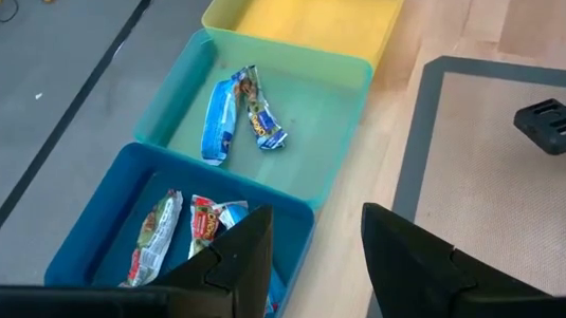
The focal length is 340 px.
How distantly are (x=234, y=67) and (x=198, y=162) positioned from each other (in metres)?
0.196

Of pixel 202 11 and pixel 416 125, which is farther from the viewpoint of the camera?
pixel 202 11

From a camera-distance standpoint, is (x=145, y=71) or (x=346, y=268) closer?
(x=346, y=268)

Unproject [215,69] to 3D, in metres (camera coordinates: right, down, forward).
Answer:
(-0.104, -0.138, 0.523)

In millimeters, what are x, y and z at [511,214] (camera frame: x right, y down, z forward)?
(242, 59, 366)

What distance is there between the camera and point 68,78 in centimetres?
185.1

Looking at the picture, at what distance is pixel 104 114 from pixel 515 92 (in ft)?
5.712

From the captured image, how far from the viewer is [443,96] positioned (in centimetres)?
43.9

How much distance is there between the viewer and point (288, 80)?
48.9 cm

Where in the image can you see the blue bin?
(93,242)

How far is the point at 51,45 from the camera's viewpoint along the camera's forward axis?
6.571 feet

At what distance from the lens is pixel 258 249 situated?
0.076m

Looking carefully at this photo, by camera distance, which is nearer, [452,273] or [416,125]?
[452,273]

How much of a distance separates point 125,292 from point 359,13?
555 millimetres

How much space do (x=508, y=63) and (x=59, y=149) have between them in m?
1.840

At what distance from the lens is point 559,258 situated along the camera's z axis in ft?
1.120

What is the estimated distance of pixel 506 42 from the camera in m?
0.455

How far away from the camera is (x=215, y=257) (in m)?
0.068
